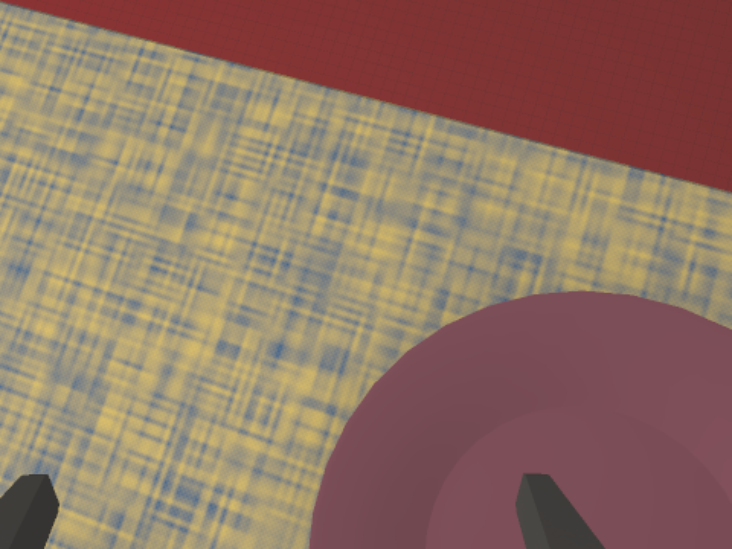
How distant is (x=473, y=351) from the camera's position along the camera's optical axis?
0.298m

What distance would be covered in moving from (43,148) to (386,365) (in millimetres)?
226

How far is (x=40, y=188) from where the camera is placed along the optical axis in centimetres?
34.1

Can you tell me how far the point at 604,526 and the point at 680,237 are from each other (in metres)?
0.143

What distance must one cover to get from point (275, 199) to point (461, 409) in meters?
0.143

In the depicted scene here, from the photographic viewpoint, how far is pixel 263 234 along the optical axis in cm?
32.9

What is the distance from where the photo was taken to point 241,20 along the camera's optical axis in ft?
3.719

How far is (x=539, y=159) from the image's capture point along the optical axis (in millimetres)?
328

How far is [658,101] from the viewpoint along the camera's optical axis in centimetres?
106.4

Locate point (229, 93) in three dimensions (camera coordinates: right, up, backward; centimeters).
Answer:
(-7.5, 10.0, -34.4)

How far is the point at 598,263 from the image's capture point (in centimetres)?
31.7

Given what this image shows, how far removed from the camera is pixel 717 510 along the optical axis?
29.2cm

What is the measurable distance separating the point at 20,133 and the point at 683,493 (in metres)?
0.388

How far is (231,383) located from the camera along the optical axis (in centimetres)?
31.7

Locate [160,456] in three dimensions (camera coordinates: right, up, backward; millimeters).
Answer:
(-104, -92, -313)

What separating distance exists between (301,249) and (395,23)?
0.901 metres

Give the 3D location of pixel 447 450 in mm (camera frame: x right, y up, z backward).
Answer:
(38, -83, -300)
